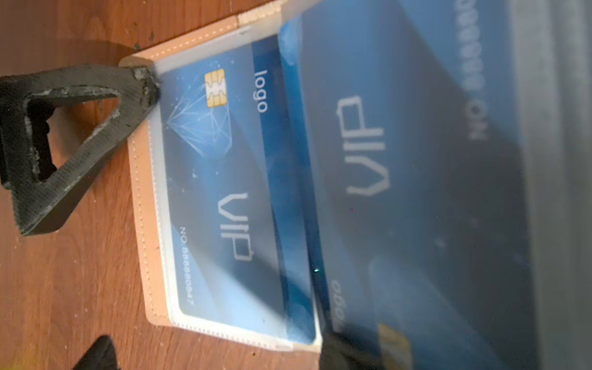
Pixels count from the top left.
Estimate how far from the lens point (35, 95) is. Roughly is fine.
12 cm.

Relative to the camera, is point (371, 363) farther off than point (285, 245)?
No.

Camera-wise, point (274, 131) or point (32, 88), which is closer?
Point (274, 131).

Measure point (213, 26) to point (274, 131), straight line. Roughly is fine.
4 cm.

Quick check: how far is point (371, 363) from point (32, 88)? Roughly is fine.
15 cm.

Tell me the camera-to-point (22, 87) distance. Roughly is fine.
12 cm.

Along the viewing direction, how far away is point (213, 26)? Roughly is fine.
11 cm.

